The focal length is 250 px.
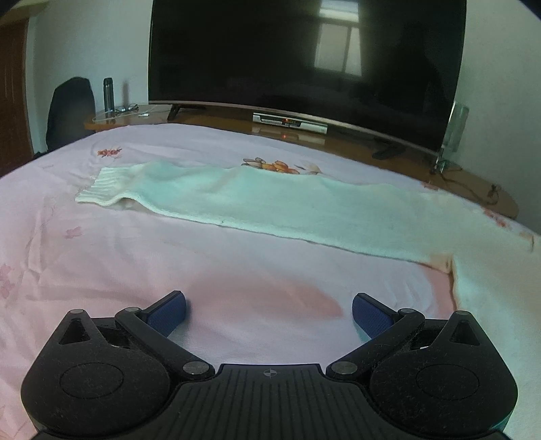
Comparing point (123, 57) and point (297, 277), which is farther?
point (123, 57)

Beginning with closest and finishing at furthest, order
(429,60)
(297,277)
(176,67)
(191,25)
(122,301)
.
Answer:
1. (122,301)
2. (297,277)
3. (429,60)
4. (191,25)
5. (176,67)

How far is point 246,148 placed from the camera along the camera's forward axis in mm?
351

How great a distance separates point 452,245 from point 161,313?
260mm

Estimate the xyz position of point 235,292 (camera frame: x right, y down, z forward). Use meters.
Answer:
(-0.020, 0.033, 0.140)

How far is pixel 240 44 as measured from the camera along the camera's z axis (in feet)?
2.28

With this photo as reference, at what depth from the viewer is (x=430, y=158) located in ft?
2.69

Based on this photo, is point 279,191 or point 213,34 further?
point 213,34

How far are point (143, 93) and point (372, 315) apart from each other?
1.56m

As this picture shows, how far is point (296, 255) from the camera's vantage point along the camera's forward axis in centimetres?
17.3

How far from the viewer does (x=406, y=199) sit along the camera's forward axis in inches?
11.24

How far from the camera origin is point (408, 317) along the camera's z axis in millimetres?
88

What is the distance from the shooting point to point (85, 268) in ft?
0.44

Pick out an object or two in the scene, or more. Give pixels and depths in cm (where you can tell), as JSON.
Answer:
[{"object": "large dark TV", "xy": [304, 68], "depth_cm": 69.3}, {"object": "pink bedsheet", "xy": [101, 257], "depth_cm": 14.4}, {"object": "glass vase", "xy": [456, 127]}, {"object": "flask", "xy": [108, 95], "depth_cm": 102.8}, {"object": "set-top box", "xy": [290, 123], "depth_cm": 82.7}, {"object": "dark chair", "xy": [69, 108], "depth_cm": 117.6}]

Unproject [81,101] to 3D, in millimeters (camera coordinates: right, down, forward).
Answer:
(-1310, -923, 1200)

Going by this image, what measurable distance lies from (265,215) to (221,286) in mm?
84

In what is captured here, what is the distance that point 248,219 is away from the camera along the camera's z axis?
0.652 feet

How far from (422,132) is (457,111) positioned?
240mm
